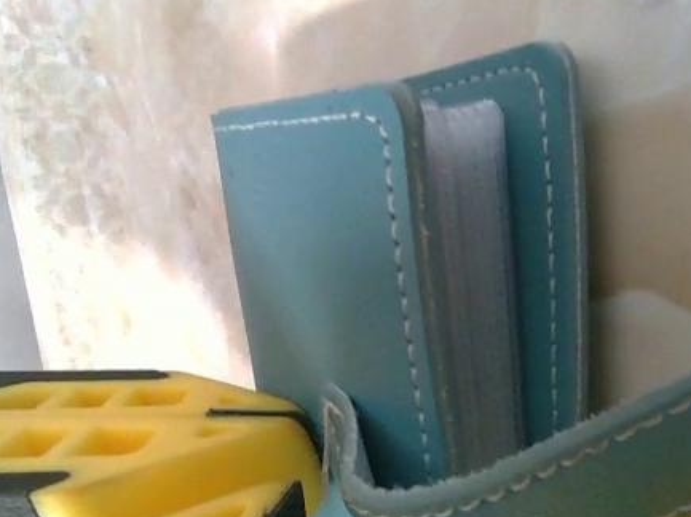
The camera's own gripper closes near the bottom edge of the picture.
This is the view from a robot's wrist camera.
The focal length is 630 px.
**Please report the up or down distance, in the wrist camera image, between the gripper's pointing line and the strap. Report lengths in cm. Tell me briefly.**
Shift 3.1 cm up to line up.

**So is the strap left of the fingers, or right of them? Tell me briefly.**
Right, no doubt.

